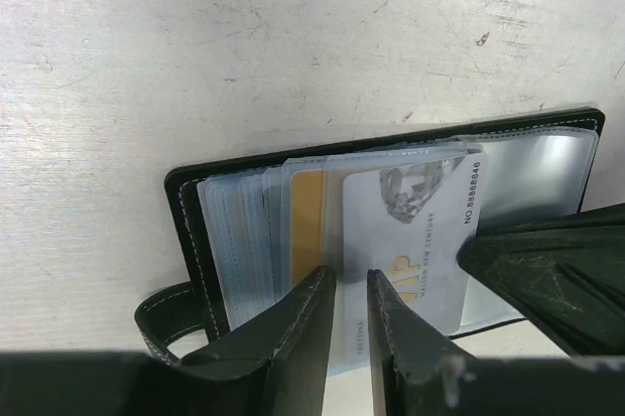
Q: in the frame, does the gold credit card seen at (305,181) sit left or right of the strap seen at (169,316)?
A: Right
Q: Direction check: does moving the gold credit card seen at (305,181) to the pale VIP card seen at (412,201) mean going left or right in the image?
A: Right
